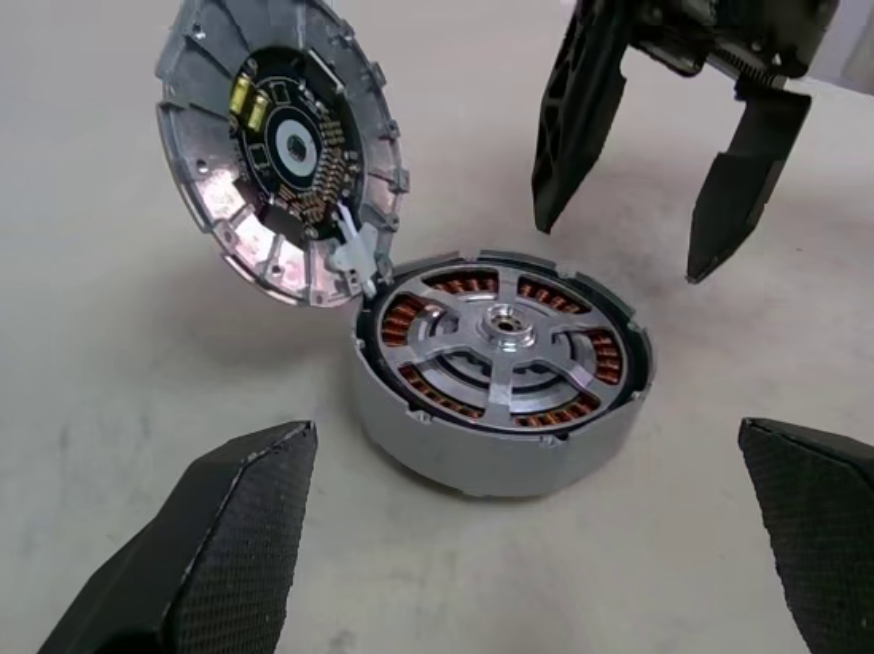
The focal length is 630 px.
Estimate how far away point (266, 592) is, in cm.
7.8
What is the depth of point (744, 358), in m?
0.229
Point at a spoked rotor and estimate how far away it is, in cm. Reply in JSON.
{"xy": [500, 354], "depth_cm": 18.3}
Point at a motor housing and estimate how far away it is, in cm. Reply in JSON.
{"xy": [425, 454], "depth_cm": 16.6}
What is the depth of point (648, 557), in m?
0.164
